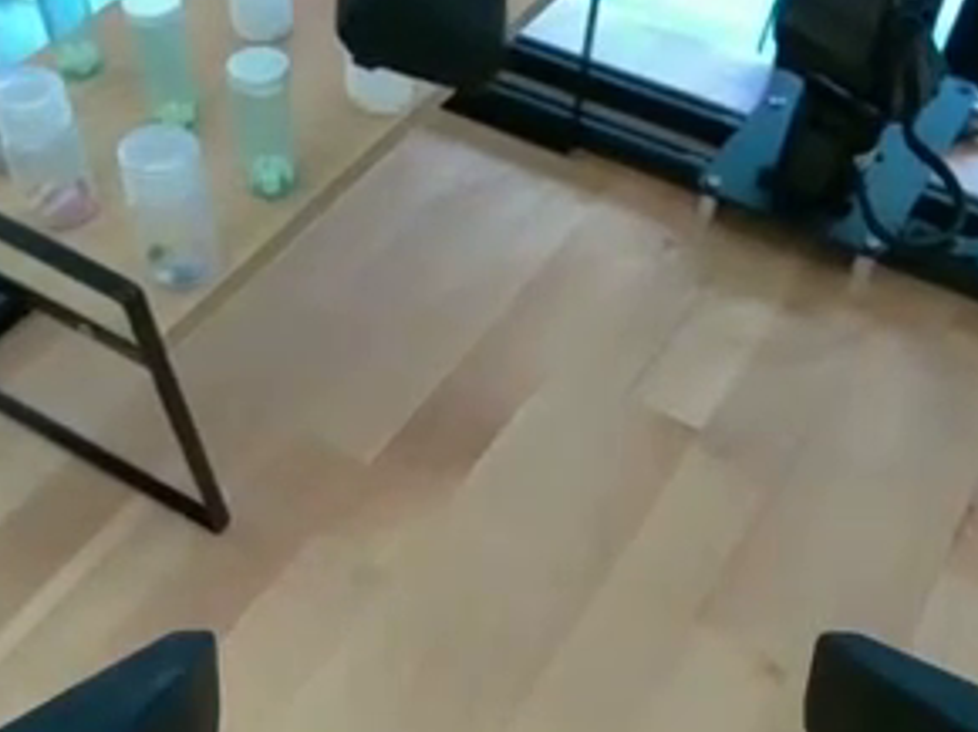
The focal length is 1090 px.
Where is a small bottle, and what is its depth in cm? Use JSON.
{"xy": [254, 62], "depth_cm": 46.0}
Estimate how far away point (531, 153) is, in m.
0.757
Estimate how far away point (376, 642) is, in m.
0.532
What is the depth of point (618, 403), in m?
0.622
